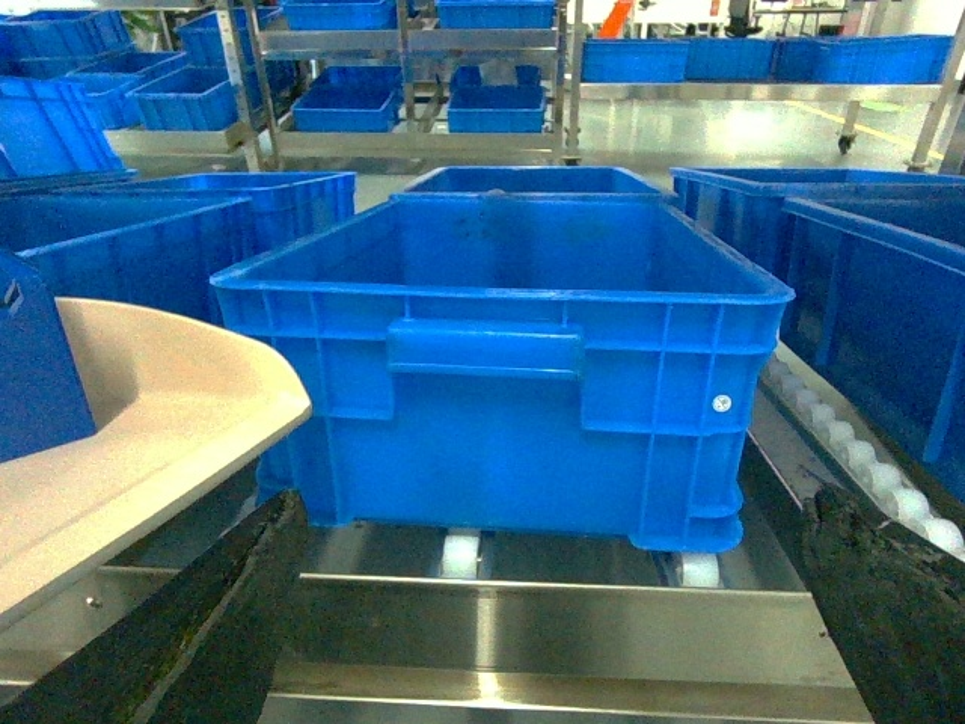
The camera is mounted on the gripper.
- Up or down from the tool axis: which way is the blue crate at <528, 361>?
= down
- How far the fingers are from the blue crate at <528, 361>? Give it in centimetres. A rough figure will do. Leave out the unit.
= 20
